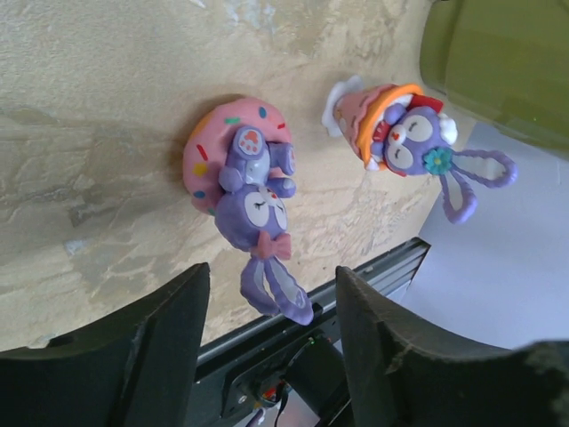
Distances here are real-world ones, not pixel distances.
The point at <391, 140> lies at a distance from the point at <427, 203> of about 313 millimetres.
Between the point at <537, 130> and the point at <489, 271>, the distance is 344 millimetres.
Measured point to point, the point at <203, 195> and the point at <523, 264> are 486 millimetres apart.
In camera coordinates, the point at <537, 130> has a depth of 222 millimetres.
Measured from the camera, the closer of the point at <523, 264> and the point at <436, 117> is the point at <436, 117>.
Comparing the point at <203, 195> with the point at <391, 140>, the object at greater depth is the point at <391, 140>.
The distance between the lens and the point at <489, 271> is 507 millimetres.
